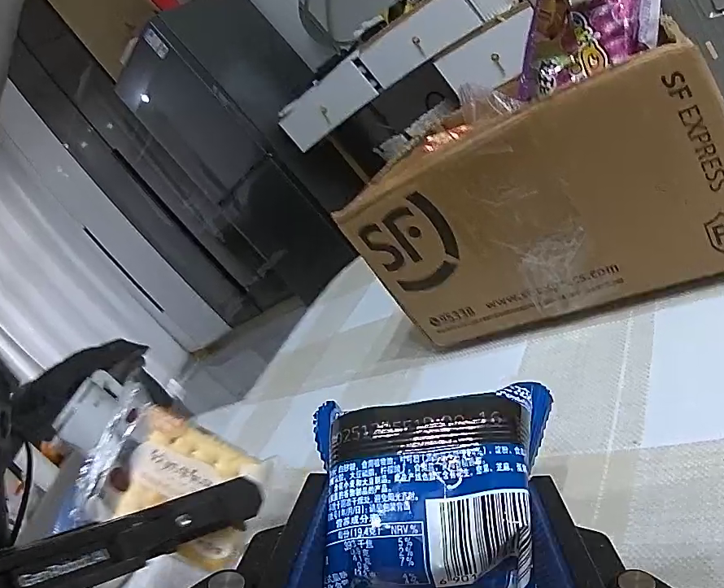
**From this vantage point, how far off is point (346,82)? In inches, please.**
Around 68.4 in

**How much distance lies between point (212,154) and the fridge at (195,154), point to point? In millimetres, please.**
Around 125 mm

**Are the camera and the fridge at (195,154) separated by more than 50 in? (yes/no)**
Yes

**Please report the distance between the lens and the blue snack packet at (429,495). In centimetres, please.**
Around 8.9 cm

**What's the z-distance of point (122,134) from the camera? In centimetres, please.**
Around 258.9 cm

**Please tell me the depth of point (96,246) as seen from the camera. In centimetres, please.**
Around 349.4 cm

